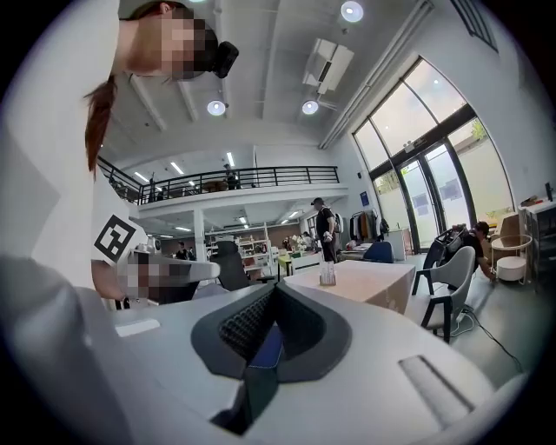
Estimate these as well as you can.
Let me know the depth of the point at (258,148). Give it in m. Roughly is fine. Approximately 4.84 metres
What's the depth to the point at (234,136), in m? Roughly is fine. Approximately 4.55 metres
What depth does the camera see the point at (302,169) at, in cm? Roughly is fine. Approximately 479 centimetres
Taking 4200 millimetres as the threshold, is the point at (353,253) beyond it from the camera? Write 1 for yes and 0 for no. 0
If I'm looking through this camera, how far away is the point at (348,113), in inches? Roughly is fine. Approximately 129 inches
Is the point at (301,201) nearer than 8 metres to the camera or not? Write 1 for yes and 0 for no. 1
